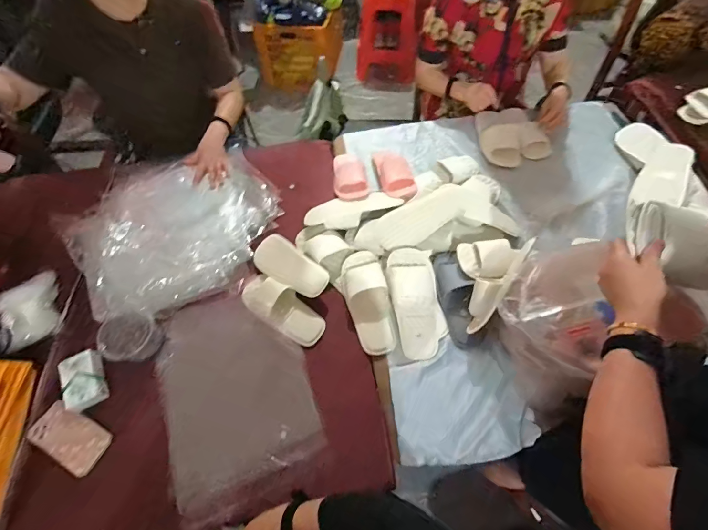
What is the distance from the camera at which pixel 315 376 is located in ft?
2.49

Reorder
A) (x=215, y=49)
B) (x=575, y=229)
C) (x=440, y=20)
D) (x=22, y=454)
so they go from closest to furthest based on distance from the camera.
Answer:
1. (x=22, y=454)
2. (x=575, y=229)
3. (x=440, y=20)
4. (x=215, y=49)

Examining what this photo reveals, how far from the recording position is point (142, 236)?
86.4 cm

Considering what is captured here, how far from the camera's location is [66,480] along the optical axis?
2.103 ft

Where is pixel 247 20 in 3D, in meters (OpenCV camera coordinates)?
(-0.602, -1.383, 1.943)

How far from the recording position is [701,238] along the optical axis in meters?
0.48

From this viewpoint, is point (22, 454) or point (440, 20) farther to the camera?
point (440, 20)

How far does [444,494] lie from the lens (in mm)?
1137

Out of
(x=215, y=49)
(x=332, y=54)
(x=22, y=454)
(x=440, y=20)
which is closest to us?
(x=22, y=454)

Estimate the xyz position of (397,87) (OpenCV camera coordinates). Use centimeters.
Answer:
(26.0, -105.8, 204.9)

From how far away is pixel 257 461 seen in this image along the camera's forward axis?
0.66m

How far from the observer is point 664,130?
93.1 cm

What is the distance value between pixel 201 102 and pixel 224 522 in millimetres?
1427

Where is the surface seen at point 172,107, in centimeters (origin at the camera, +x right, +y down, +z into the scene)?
(-71.5, -62.3, 135.9)

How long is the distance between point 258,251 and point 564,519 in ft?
3.31

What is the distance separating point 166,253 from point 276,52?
157.5 centimetres

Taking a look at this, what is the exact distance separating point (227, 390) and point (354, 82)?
1.92m

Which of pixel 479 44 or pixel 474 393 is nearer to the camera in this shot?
pixel 474 393

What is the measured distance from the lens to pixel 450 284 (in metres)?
0.79

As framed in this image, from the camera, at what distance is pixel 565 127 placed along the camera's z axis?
3.268 ft

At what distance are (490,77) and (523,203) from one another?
430mm

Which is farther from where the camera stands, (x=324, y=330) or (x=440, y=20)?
(x=440, y=20)
